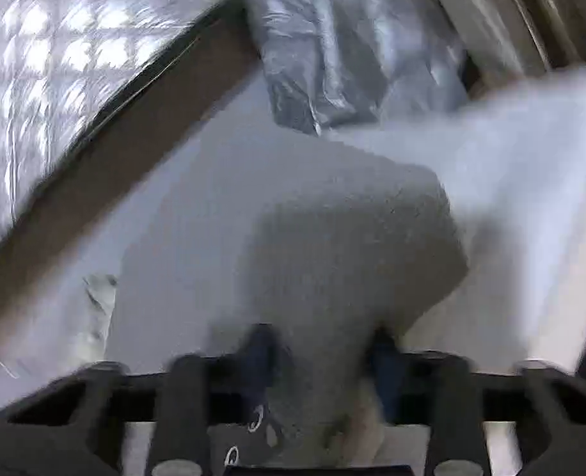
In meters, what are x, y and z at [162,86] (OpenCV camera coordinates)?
(-0.229, -0.261, 0.773)

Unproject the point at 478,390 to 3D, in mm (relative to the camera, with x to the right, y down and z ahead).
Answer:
(34, 29, 81)

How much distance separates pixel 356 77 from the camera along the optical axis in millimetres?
786

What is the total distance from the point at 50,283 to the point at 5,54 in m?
0.400

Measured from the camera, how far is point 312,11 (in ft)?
2.591

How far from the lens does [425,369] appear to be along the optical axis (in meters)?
0.098

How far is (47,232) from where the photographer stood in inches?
29.15

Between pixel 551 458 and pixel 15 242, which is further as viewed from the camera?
pixel 15 242

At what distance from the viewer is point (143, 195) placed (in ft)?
2.638

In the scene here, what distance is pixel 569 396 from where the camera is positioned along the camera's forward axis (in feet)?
0.249

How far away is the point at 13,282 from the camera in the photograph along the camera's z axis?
72.4 centimetres

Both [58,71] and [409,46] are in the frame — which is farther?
[409,46]

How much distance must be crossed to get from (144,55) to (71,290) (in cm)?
44.0

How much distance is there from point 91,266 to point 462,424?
32.01 inches

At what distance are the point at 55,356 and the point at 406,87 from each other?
0.810m

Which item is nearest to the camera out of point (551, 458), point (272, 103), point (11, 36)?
point (551, 458)

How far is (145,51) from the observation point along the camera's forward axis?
561 millimetres

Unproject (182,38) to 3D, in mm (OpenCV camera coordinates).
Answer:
(-147, -258, 570)

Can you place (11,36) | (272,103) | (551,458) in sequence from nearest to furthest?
(551,458)
(11,36)
(272,103)

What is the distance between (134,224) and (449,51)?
0.673 metres

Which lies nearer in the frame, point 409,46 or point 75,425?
point 75,425

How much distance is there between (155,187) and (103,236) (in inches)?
4.95

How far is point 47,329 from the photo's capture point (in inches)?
30.08
